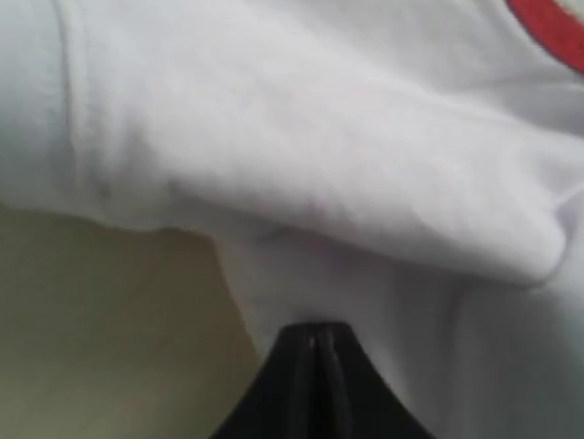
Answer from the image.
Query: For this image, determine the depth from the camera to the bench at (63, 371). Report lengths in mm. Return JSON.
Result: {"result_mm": 128}
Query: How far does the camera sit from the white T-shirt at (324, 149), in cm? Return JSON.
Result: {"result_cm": 10.8}
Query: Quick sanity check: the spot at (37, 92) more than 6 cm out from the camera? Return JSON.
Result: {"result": true}
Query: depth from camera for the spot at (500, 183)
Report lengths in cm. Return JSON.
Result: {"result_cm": 11.7}
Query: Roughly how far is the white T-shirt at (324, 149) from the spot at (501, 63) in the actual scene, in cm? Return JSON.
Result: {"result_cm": 5.6}
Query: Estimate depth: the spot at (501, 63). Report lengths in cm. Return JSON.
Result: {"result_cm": 13.7}
